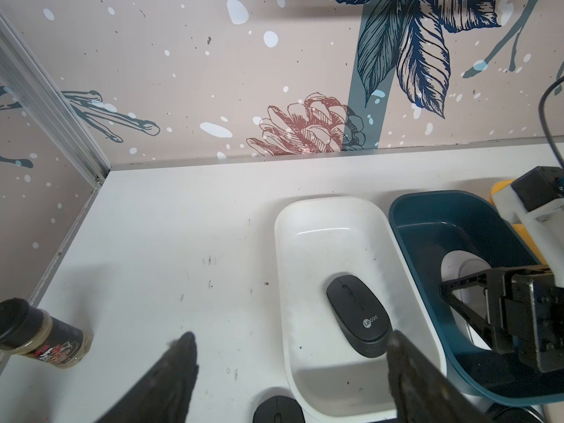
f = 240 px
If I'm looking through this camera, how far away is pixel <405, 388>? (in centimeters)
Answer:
Approximately 8.0 cm
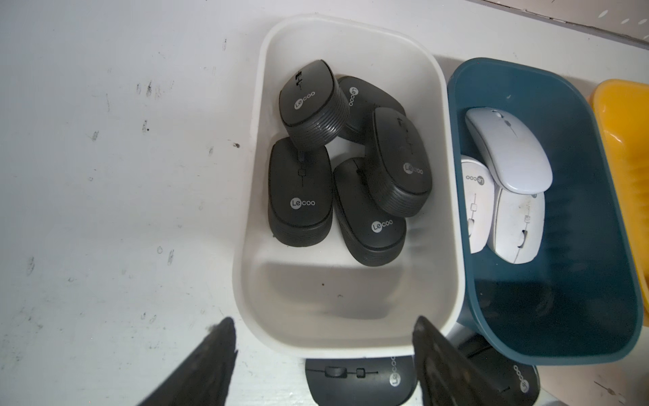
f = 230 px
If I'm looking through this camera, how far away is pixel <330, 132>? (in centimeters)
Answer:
Approximately 18.7 cm
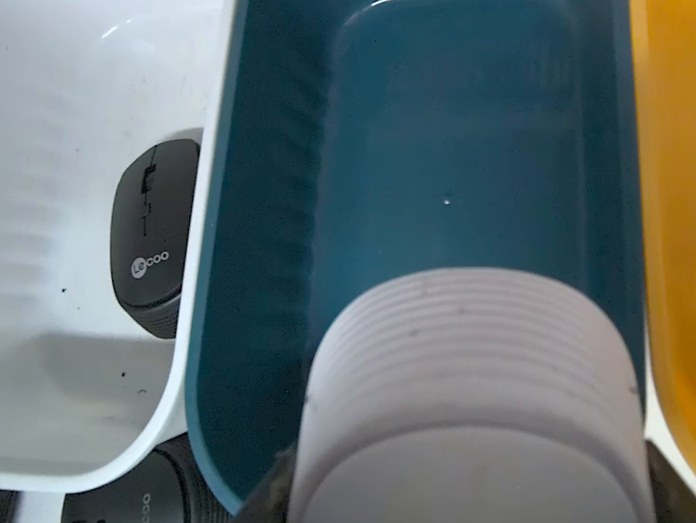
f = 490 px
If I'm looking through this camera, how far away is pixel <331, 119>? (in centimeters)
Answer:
Approximately 26.2 cm
